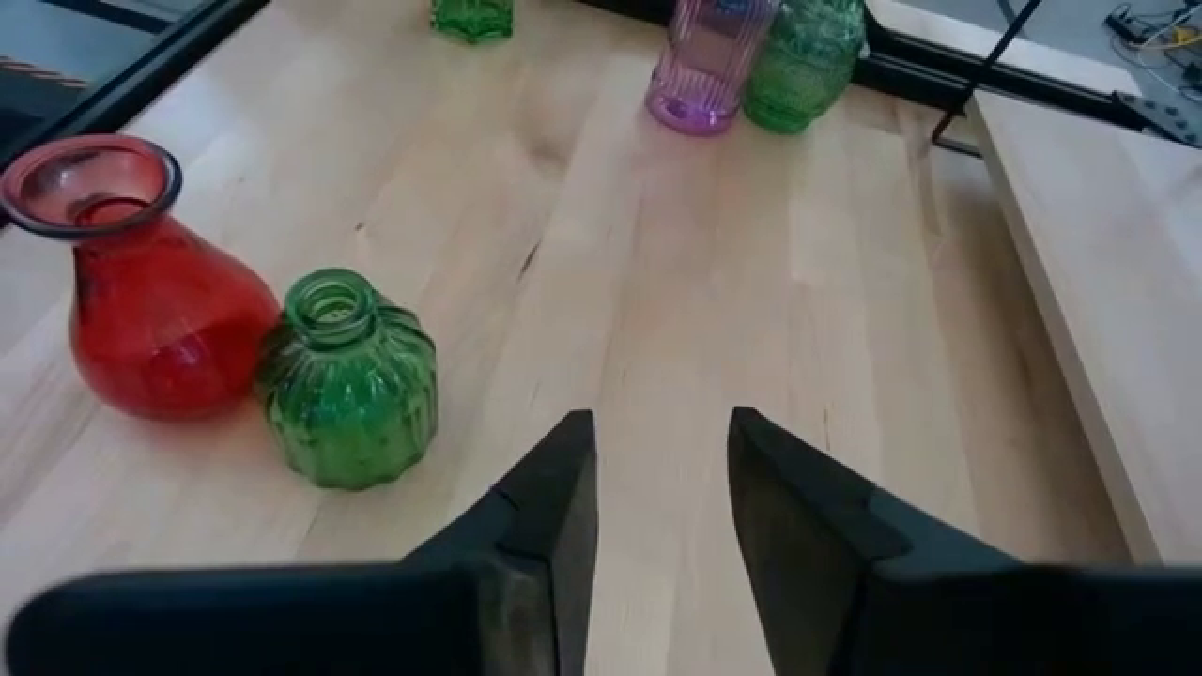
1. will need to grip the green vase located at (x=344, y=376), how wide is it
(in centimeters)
7.0
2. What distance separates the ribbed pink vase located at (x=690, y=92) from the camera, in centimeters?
40.2
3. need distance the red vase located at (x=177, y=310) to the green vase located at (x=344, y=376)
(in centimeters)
6.6
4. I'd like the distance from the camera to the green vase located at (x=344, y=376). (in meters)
0.204
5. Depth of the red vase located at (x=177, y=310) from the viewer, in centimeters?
21.2
